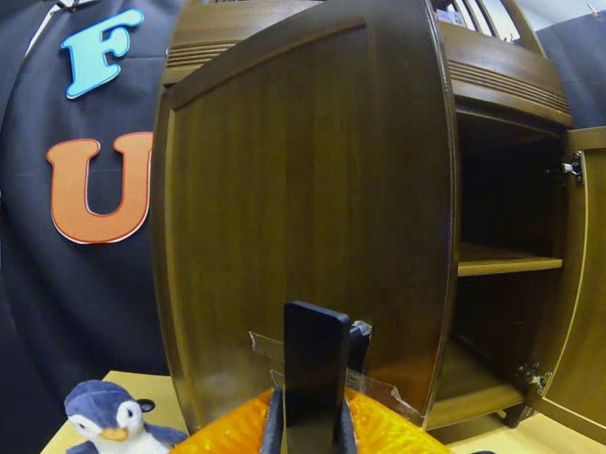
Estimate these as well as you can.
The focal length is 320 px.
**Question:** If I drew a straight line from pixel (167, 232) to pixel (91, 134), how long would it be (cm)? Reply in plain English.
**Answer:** Roughly 56.9 cm in a straight line.

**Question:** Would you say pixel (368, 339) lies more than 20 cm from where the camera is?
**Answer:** No.

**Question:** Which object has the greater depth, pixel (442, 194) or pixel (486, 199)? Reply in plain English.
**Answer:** Pixel (486, 199).

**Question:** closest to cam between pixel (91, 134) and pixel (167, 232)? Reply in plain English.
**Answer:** Pixel (167, 232) is the nearer one.

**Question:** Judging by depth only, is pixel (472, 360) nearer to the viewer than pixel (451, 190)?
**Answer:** No.

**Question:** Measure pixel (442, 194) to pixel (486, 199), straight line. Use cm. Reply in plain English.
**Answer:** roughly 51.1 cm

